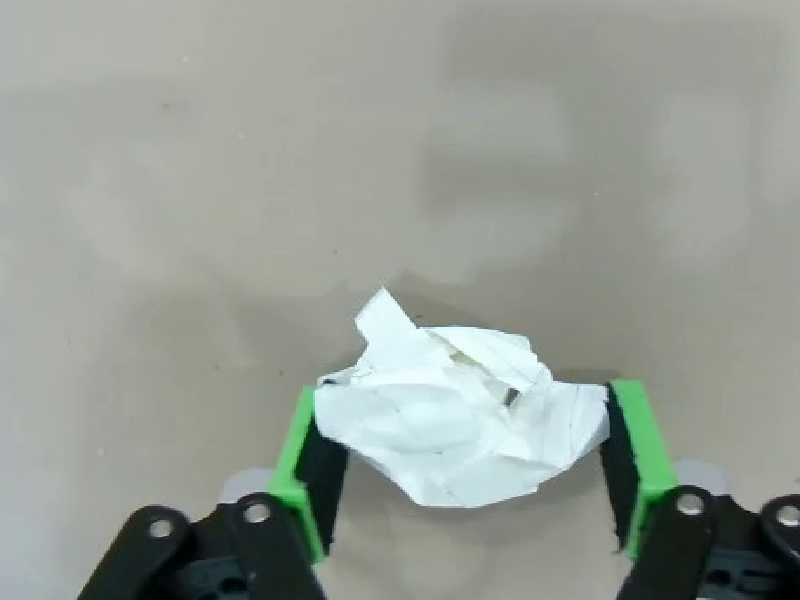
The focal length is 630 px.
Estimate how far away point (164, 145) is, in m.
0.15
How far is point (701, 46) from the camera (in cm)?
13.5
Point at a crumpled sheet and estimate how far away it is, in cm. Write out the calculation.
Pixel: (440, 420)
Opposite edges: (362, 354), (557, 474)
Apparent size = √((557 - 362)² + (474 - 354)²) = 229 px
Real size ≈ 4.8 cm
Depth = focal length · real size / apparent size = 630 · 4.8 / 229 = 13.2 cm
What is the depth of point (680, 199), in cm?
14.1
